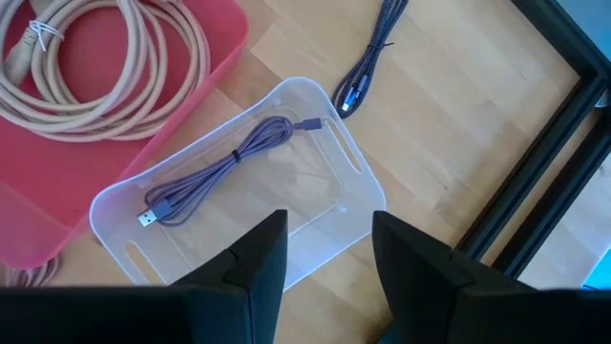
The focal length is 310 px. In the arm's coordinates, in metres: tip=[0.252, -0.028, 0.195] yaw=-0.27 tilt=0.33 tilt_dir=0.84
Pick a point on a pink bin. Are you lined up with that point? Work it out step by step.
Pink bin: at (55, 173)
Where the gripper would land: (283, 175)
Gap right in the image ≈ -0.210 m
Gap up in the image ≈ 0.004 m
Image right, in the arm's axes = (cos(yaw), sin(yaw)) = (cos(-0.27), sin(-0.27)) = (0.964, -0.267)
Image up, in the arm's axes = (-sin(yaw), cos(yaw)) = (0.267, 0.964)
Move = gap right · image right + gap up · image up = -0.210 · (0.964, -0.267) + 0.004 · (0.267, 0.964) = (-0.201, 0.060) m
New position = tip + move = (0.252, -0.028) + (-0.201, 0.060) = (0.051, 0.032) m
Length of the move = √((-0.201)² + 0.060²) = 0.210 m
Lined up (within 0.02 m)? 0.210 ≥ 0.02, so no
